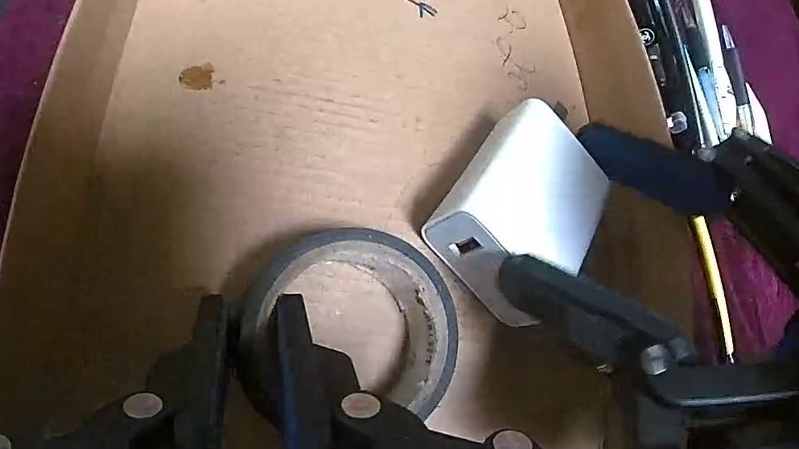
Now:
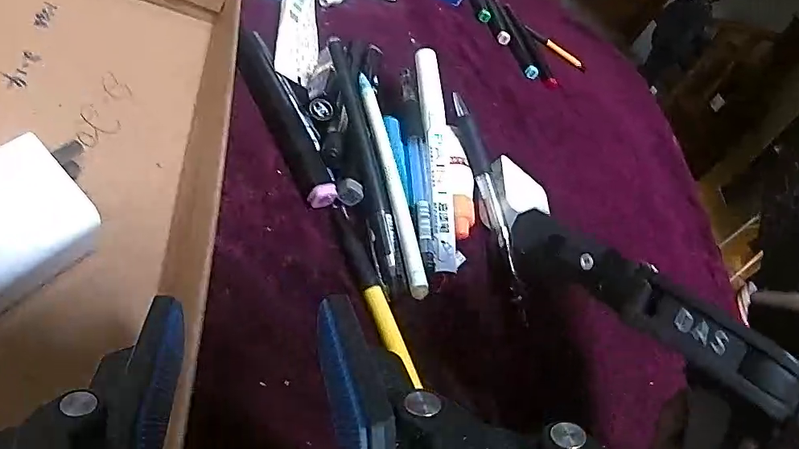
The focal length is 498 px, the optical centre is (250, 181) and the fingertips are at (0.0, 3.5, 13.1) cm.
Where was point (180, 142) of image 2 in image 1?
[577, 79]
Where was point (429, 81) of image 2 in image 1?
[705, 9]
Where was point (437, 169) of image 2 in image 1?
[721, 99]
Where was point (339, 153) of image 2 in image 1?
[665, 83]
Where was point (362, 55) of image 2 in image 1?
out of view
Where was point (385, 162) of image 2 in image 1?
[697, 93]
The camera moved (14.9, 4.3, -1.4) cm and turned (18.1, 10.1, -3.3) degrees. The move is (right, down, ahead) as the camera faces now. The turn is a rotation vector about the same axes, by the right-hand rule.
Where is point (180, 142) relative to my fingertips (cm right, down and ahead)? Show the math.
In image 1: (577, 79)
Lens distortion: too large to triangulate
Depth by eye ~ 23.3 cm
Right of the camera = (x - centre x) * depth / focal length = (180 - 250) * 23.3 / 498 = -3.3 cm
Down from the camera = (y - centre y) * depth / focal length = (142 - 181) * 23.3 / 498 = -1.8 cm
From the fingertips = (right, down, depth) - fingertips = (-3.3, -1.8, 23.3) - (0.0, 3.5, 13.1) = (-3.3, -5.3, 10.2) cm
Between the fingers? no
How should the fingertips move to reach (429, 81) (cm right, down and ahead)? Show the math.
In image 1: (705, 9)
Lens distortion: too large to triangulate
Depth by eye ~ 28.6 cm
Right of the camera ~ 11.0 cm
Down from the camera ~ -6.1 cm
From the fingertips = (right, down, depth) - fingertips = (11.0, -6.1, 28.6) - (0.0, 3.5, 13.1) = (11.0, -9.6, 15.5) cm
Between the fingers? no
